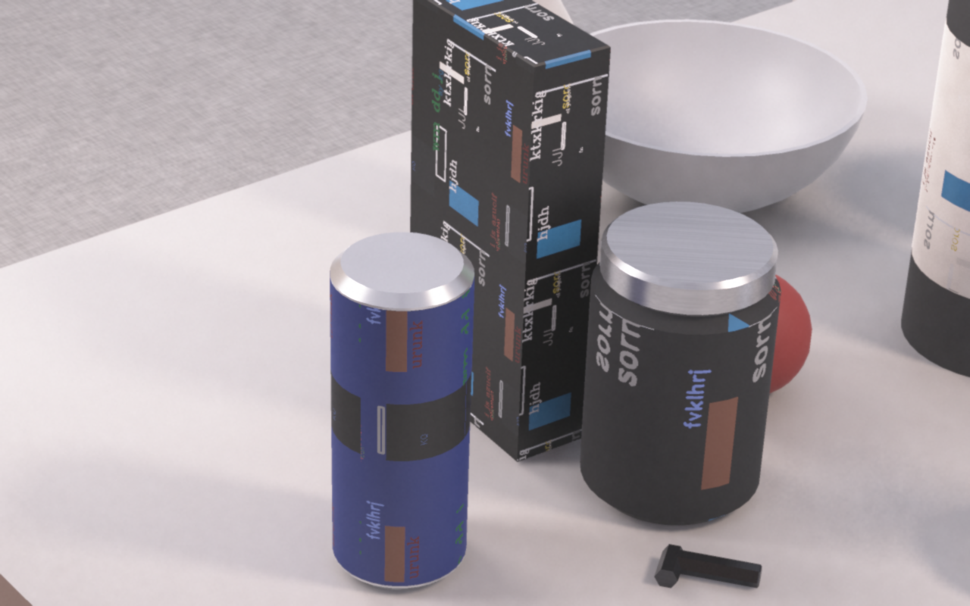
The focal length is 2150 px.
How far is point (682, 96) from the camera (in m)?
1.179
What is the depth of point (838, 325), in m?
1.014
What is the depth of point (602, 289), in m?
0.844
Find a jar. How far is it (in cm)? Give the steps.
Position in the image: (679, 362)
Edges: (659, 524), (695, 202)
Span in the image = √((695 - 659)² + (524 - 202)²) = 324 px
Actual span ≈ 13.1 cm
Distance = focal length × actual span / span in the image = 2150 × 13.1 / 324 = 86.9 cm
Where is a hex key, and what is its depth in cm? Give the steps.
Position in the image: (705, 568)
Edges: (658, 564), (759, 582)
Span in the image = √((759 - 658)² + (582 - 564)²) = 103 px
Actual span ≈ 4.0 cm
Distance = focal length × actual span / span in the image = 2150 × 4.0 / 103 = 83.5 cm
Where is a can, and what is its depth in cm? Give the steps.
Position in the image: (400, 407)
Edges: (402, 232), (402, 589)
Span in the image = 589 - 232 = 357 px
Actual span ≈ 14.0 cm
Distance = focal length × actual span / span in the image = 2150 × 14.0 / 357 = 84.3 cm
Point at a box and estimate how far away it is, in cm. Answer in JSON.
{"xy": [514, 199], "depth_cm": 85.4}
